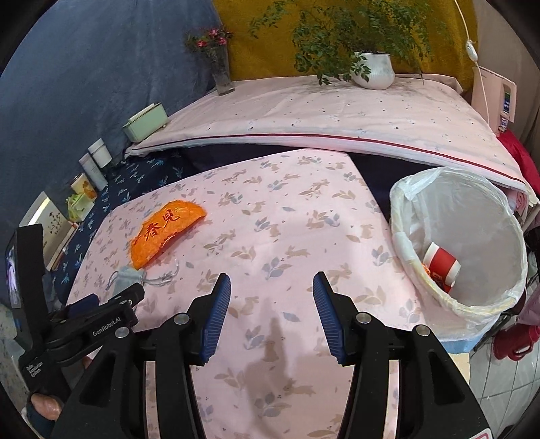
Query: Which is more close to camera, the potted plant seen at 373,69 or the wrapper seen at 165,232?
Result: The wrapper.
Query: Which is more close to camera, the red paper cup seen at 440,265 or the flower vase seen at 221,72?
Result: The red paper cup.
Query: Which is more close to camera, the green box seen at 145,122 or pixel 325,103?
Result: Pixel 325,103.
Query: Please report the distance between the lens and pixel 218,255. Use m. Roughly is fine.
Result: About 0.28m.
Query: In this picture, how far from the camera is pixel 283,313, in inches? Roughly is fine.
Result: About 8in.
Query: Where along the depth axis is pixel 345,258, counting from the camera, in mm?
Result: About 228mm.
